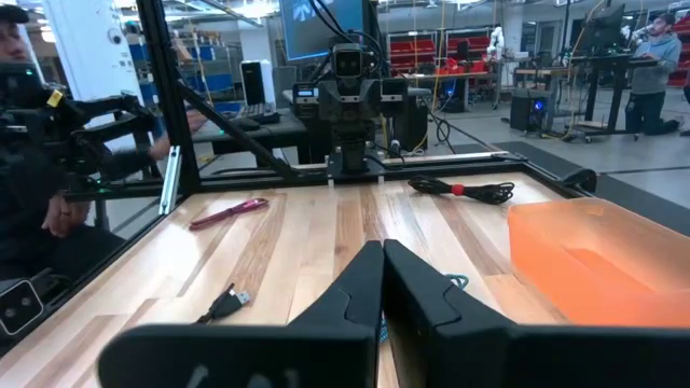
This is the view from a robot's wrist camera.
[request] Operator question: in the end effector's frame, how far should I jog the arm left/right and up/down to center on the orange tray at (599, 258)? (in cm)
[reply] right 29.5 cm; down 16.6 cm
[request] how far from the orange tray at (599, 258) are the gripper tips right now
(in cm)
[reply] 43.5 cm
